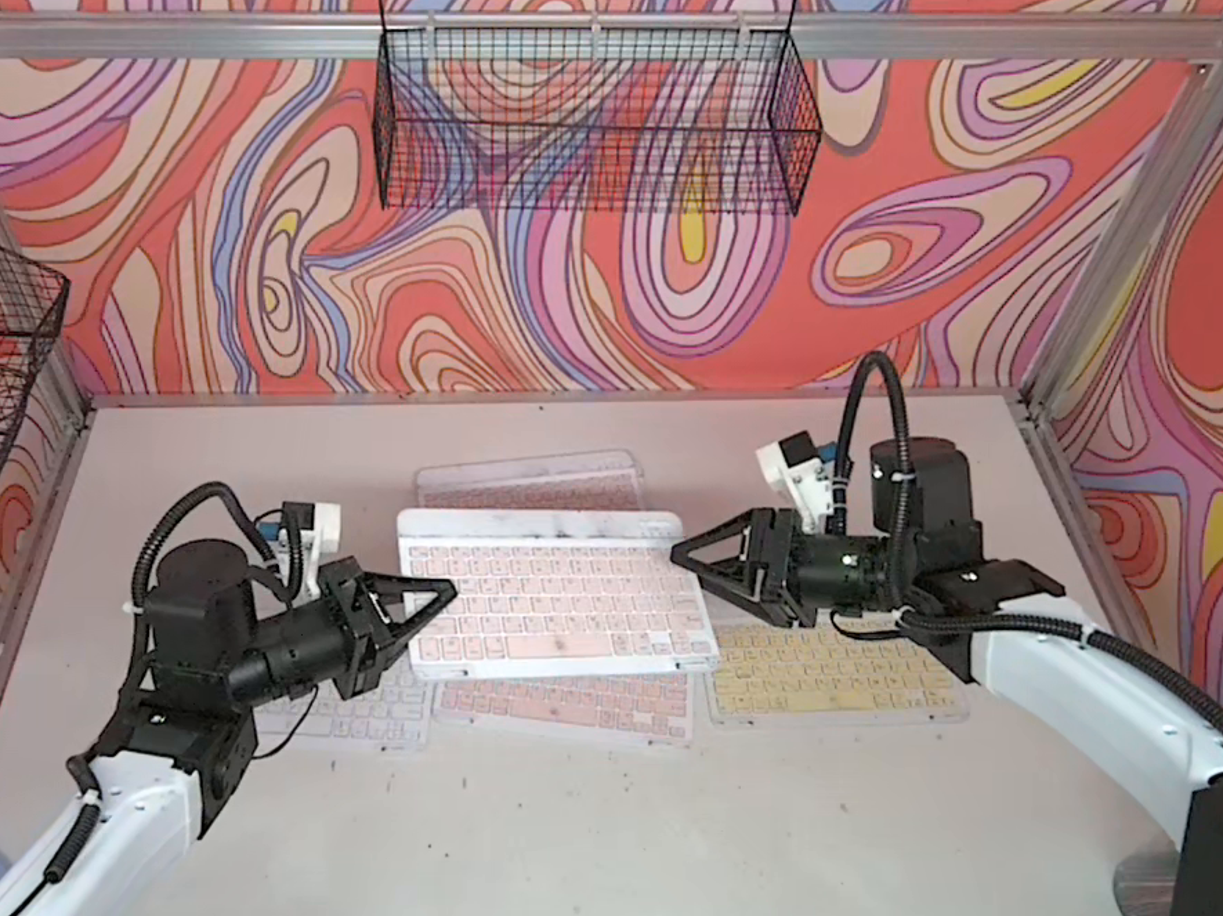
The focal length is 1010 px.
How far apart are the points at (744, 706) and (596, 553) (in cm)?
25.1
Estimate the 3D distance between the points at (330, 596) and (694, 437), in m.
0.672
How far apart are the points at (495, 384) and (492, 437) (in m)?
0.065
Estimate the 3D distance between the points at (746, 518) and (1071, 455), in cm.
67.4
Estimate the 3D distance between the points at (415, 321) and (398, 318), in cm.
1.9
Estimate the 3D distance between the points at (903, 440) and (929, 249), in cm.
53.6
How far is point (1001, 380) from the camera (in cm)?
127.2
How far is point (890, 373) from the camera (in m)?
0.689
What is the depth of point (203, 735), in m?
0.618
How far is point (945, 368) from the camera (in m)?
1.254
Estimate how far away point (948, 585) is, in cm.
65.3
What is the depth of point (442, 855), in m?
0.883
